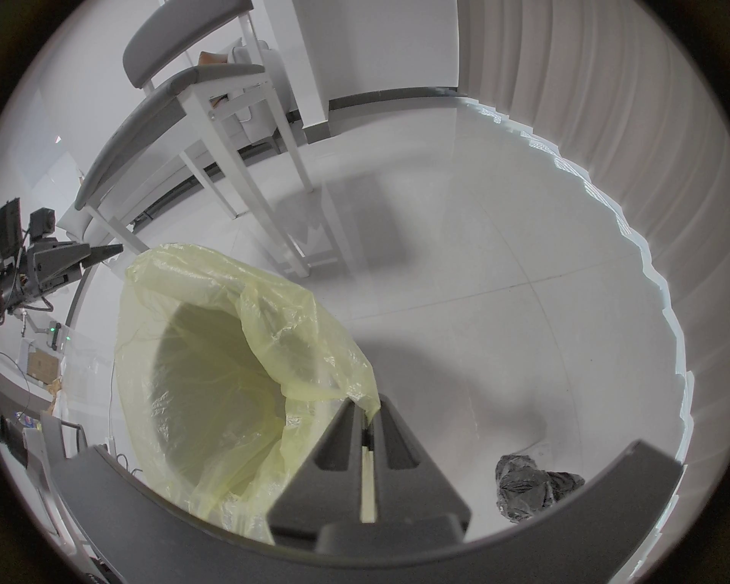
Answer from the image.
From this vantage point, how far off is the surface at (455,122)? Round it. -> approximately 84 cm
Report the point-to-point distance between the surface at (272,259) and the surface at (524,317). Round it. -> approximately 63 cm
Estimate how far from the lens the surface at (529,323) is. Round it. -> approximately 32 cm
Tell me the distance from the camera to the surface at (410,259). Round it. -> approximately 44 cm
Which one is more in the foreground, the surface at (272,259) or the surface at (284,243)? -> the surface at (284,243)
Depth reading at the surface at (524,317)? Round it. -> approximately 33 cm
